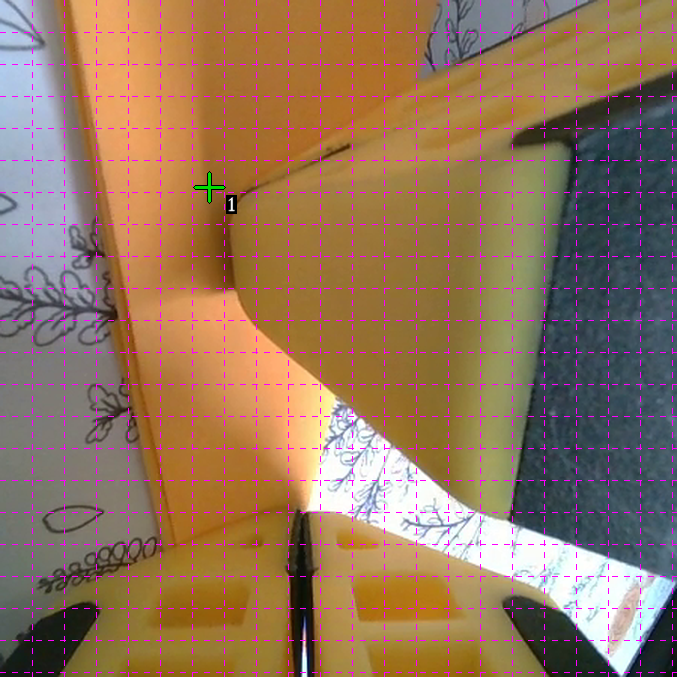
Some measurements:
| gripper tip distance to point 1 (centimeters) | 5.7 |
